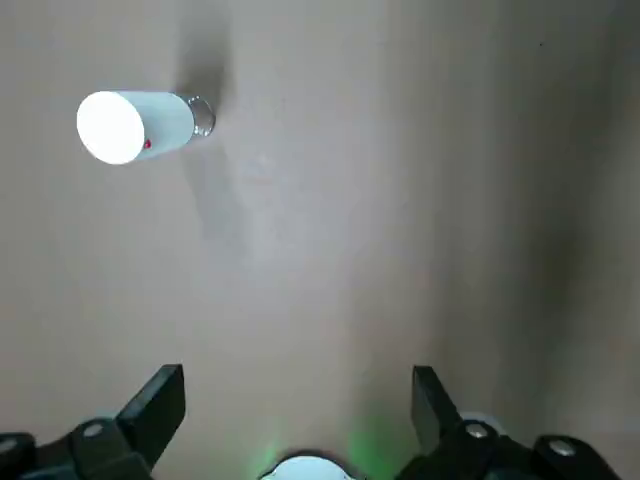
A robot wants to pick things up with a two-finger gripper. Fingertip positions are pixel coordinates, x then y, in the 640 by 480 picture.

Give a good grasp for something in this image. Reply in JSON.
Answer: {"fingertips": [[118, 79], [141, 170]]}

